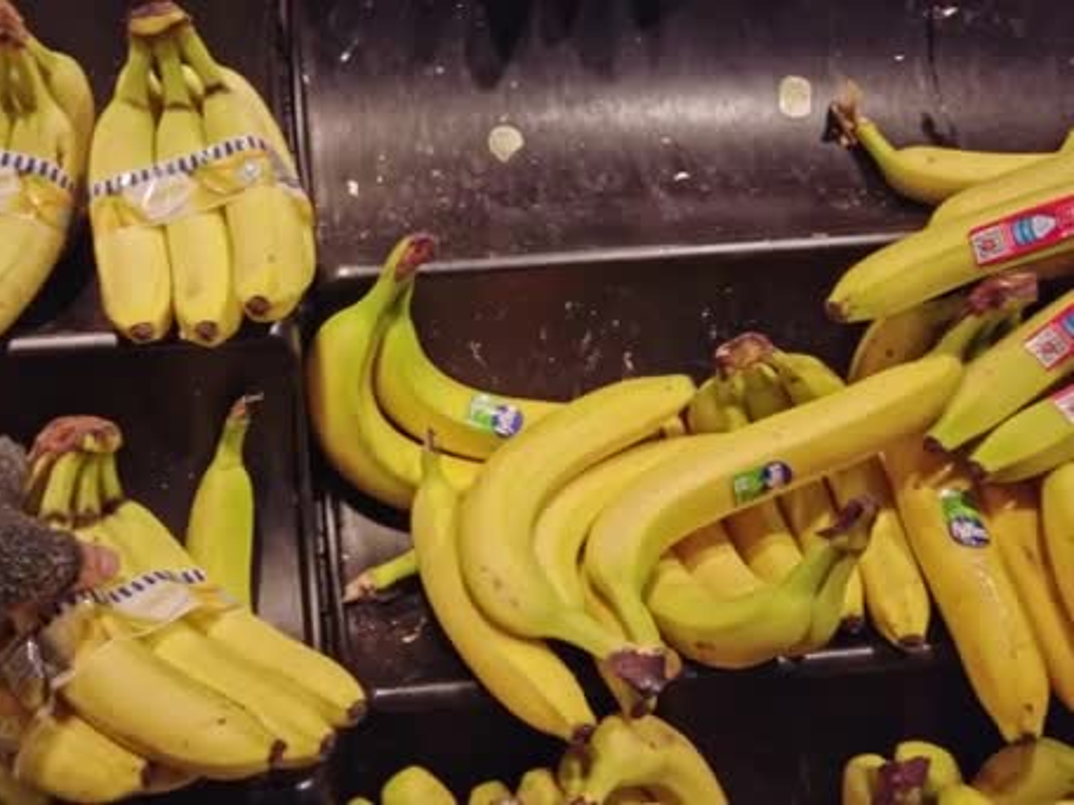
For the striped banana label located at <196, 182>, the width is 0.028m.
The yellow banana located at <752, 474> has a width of 0.035m.
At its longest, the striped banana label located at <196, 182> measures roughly 0.096m.
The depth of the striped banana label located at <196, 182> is 0.996m.
